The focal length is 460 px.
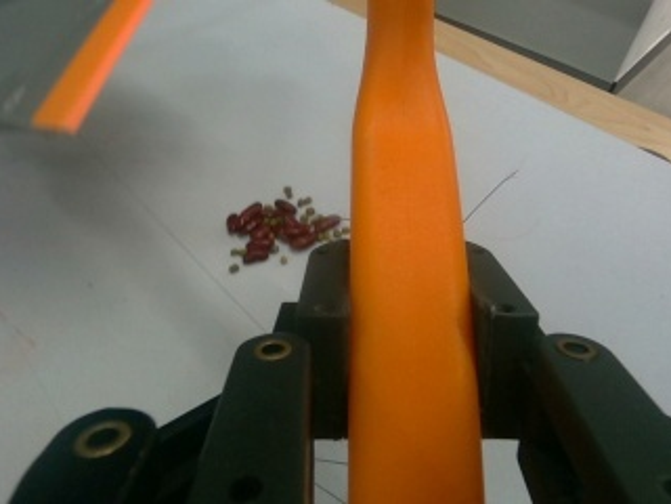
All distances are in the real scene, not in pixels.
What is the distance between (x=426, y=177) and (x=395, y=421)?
49mm

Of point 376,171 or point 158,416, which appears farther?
point 158,416

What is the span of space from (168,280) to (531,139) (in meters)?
0.272

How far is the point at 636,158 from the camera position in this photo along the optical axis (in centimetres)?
32.3

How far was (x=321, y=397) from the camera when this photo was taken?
79 millimetres

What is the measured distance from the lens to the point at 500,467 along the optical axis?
190 mm

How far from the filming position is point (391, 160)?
0.099m

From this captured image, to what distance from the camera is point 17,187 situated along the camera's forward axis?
0.298 metres

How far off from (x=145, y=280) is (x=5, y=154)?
0.162m

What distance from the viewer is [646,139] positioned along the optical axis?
14.65 inches

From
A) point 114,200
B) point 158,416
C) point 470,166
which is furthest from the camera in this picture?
point 470,166

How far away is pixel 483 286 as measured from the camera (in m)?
0.083

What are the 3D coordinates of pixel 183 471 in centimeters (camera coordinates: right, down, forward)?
(-2.1, 3.1, 6.5)

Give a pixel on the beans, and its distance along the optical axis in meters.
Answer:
(279, 227), 0.272 meters

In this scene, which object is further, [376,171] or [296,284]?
[296,284]

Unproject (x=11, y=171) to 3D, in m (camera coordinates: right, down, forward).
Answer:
(-0.213, -0.053, 0.308)

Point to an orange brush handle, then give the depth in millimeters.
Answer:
(412,261), 87 millimeters

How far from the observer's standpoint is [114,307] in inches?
9.45

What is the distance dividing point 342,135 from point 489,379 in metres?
0.281
